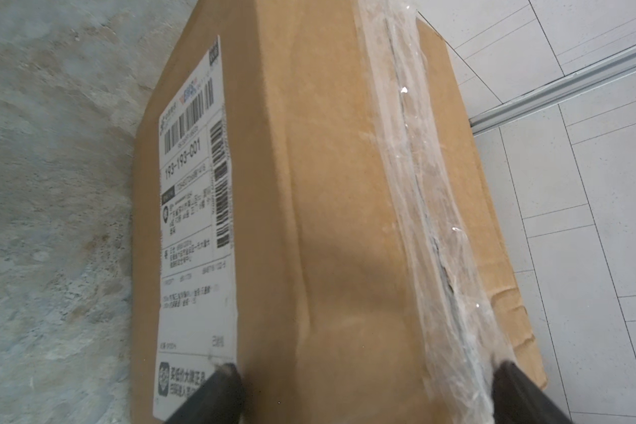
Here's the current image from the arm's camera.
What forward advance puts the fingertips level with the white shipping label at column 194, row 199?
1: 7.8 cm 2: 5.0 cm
2
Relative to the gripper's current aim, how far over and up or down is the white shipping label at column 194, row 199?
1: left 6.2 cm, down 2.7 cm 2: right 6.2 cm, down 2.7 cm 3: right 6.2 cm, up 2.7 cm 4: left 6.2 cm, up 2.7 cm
4
